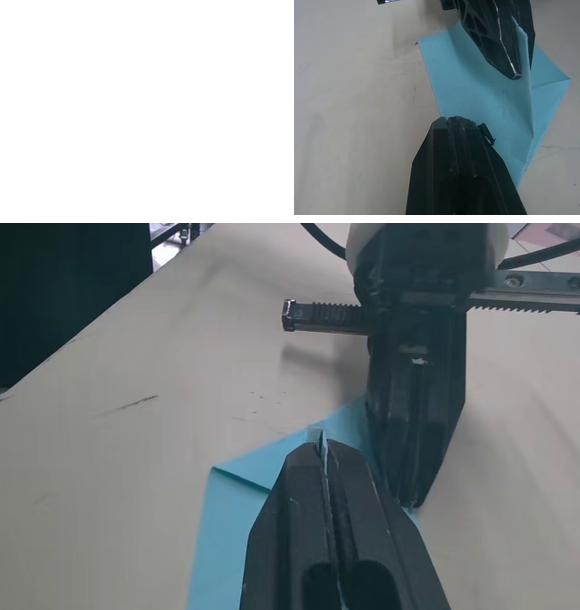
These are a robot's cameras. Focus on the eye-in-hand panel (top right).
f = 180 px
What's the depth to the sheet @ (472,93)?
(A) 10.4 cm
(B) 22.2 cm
A
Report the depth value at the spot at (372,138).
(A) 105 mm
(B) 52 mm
A
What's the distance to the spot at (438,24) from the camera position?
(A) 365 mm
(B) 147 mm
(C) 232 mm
B
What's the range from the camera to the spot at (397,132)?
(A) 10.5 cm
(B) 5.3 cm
A
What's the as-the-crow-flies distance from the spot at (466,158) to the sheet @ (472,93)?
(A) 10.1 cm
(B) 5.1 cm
B
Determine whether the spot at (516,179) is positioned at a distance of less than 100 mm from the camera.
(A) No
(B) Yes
B
